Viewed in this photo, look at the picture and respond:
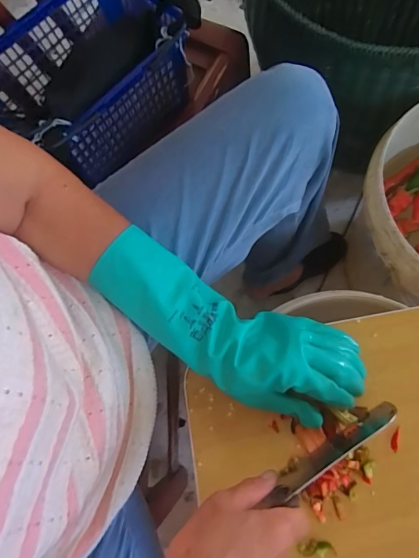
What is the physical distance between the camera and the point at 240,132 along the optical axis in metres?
0.381

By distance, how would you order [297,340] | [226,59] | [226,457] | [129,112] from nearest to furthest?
[297,340] < [226,457] < [129,112] < [226,59]

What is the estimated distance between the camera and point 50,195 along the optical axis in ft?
1.119

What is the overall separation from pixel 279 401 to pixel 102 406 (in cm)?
15.9

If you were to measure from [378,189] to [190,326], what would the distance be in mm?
304

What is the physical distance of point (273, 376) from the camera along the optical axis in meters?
0.342

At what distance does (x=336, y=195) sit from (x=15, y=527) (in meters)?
0.792

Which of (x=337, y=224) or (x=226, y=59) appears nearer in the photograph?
(x=226, y=59)

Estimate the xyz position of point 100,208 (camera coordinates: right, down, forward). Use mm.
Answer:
(-90, -63, 359)

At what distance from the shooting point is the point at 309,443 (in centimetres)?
38.1

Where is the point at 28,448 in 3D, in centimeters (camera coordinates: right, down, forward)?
(-9.4, 9.3, 22.9)

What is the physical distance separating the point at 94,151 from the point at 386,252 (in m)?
0.415

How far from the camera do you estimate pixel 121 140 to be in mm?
573

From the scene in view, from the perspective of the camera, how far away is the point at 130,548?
1.315ft

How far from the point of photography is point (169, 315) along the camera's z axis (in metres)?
0.360

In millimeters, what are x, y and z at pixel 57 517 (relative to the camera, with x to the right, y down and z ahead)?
(-91, 151, 262)

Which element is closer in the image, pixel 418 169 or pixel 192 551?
pixel 192 551

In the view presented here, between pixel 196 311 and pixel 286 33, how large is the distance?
425mm

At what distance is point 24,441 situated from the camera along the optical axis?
22.4 centimetres

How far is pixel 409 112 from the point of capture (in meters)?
0.485

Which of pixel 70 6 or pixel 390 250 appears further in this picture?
pixel 70 6

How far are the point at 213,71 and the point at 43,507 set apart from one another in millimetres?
610

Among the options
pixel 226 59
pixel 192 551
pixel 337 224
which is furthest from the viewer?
pixel 337 224
